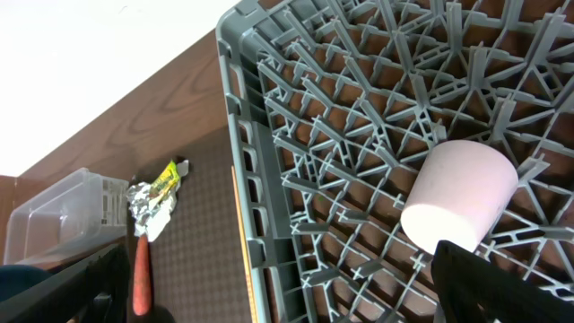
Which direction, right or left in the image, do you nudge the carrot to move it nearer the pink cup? right
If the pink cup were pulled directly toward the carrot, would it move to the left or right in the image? left
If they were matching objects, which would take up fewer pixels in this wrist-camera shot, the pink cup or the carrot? the carrot
